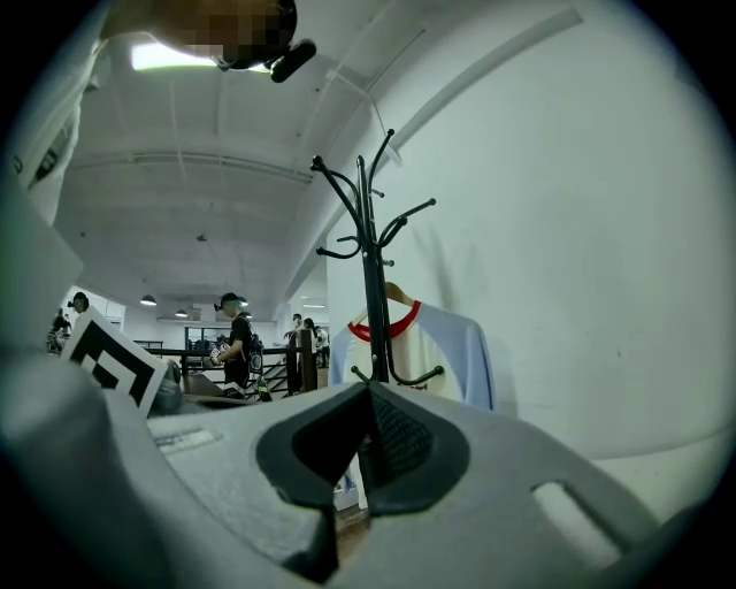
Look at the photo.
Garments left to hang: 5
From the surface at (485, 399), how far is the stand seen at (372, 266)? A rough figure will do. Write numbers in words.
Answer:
forty centimetres
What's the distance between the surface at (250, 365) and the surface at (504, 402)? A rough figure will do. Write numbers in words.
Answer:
one hundred ninety-eight centimetres
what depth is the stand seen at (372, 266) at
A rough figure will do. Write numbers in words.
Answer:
forty-three centimetres
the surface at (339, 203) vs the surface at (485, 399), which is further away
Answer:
the surface at (339, 203)
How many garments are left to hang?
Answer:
5 garments
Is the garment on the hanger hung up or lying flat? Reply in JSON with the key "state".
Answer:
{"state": "hung up"}
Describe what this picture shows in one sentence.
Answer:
A wide-angle view past a grey and black gripper shows a black coat rack with a pale shirt with blue sleeves and a red collar by a white wall, with several people in the room behind.
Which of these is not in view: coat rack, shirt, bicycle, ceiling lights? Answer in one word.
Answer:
Bicycle
